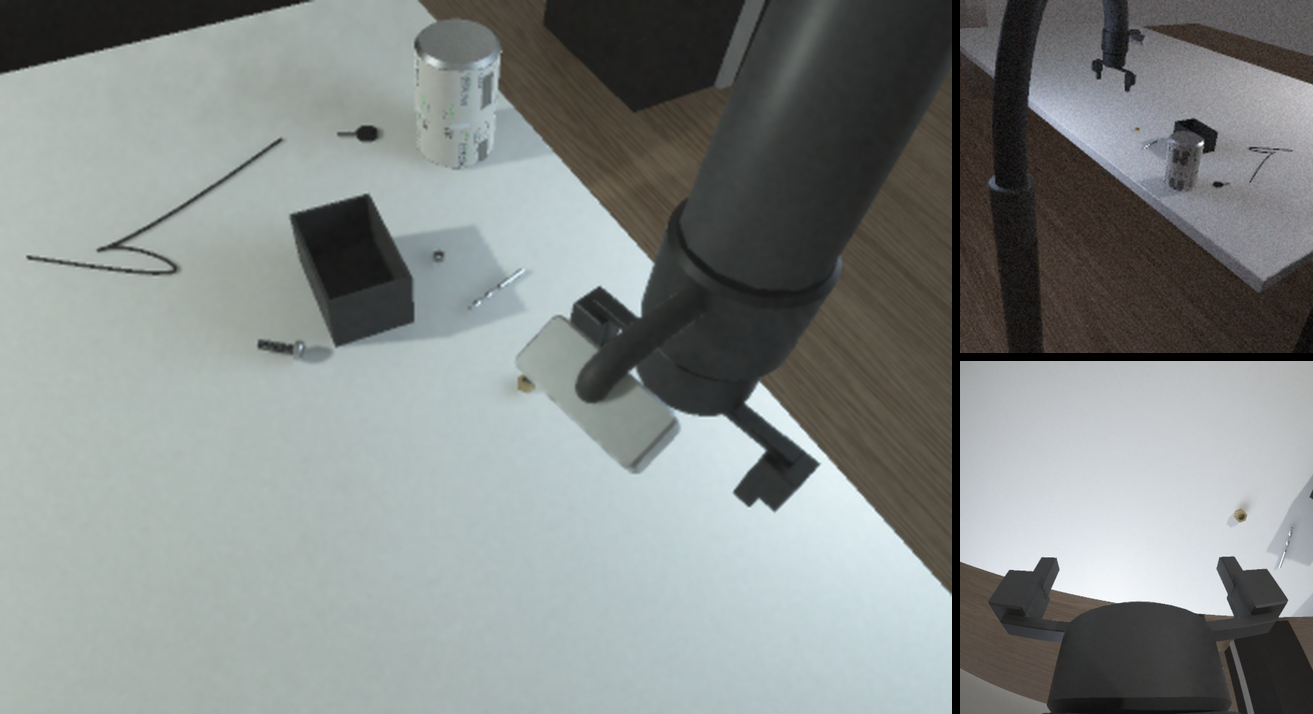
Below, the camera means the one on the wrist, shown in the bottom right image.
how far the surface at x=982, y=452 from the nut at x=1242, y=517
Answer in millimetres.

My estimate is 310 mm.

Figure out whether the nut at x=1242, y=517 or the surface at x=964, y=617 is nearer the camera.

It looks like the nut at x=1242, y=517 is nearer.

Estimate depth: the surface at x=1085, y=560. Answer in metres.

Depth: 0.253 m.

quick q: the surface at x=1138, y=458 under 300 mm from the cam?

yes

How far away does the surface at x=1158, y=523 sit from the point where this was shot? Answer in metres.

The surface at x=1158, y=523 sits about 0.226 m away.

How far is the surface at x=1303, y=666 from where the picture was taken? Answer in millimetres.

Looks like 972 mm.

